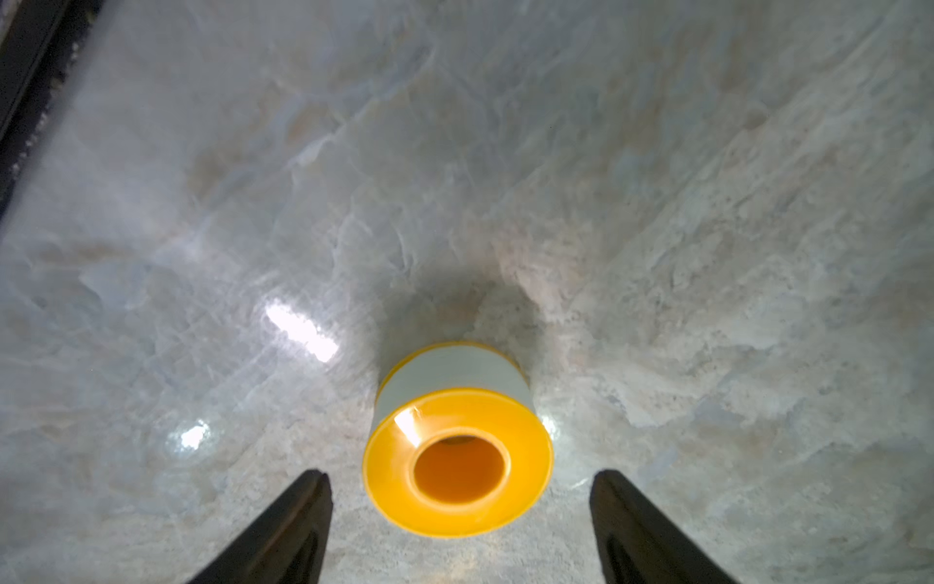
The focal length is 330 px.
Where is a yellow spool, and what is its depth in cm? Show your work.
Pixel: (442, 475)
Opposite edges: (413, 353), (485, 531)
Size in the image = √((485 − 413)² + (531 − 353)²) = 192 px
Actual size ≈ 6.0 cm
Depth = focal length × actual size ÷ size in the image = 330 × 6.0 ÷ 192 = 10.3 cm
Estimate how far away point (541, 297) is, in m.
0.110
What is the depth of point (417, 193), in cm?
9.6
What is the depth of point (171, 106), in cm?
8.4
